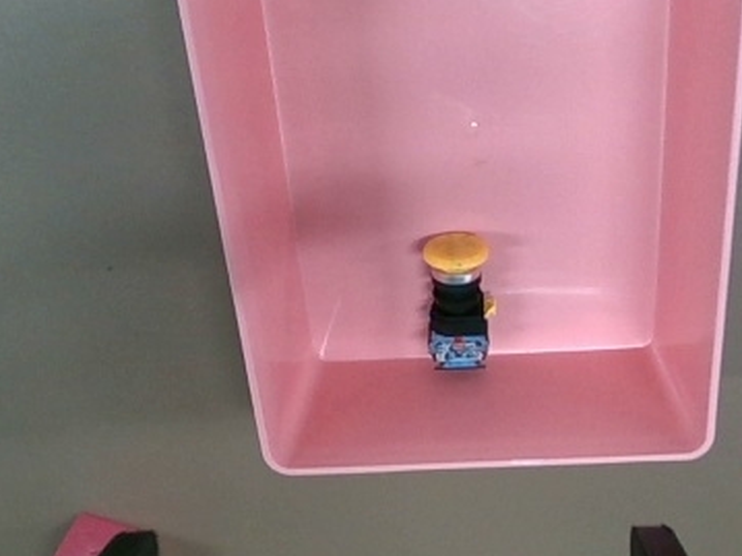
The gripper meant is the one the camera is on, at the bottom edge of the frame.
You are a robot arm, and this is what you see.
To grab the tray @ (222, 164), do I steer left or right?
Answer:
Left
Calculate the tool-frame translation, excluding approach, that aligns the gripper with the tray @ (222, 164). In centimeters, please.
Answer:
9.6 cm left, then 7.4 cm up
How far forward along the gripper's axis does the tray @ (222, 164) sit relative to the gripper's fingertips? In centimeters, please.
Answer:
Approx. 23.2 cm
